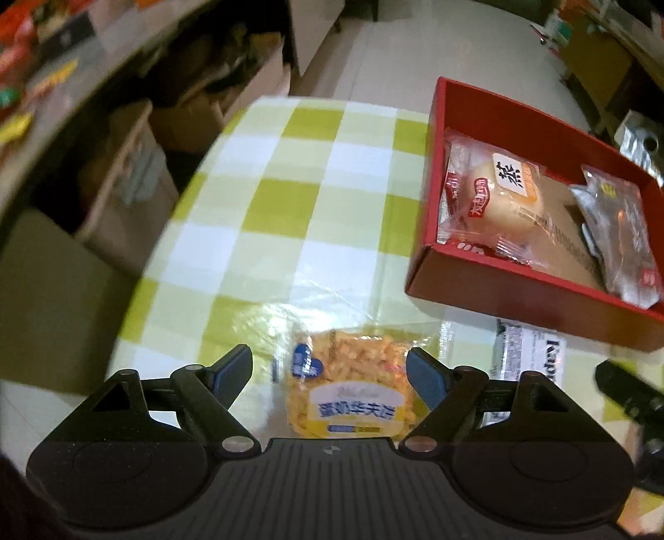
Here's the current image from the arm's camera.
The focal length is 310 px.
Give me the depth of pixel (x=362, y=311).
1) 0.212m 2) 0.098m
1) 0.212m
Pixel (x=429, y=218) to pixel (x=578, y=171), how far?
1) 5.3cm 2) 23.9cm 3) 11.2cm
2) 23.9cm
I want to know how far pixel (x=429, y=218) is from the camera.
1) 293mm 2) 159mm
2) 159mm
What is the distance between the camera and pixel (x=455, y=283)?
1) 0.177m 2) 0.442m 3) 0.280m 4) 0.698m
1) 0.177m
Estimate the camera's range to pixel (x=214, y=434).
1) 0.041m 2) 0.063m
2) 0.063m
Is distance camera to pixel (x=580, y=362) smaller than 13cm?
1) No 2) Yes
1) No
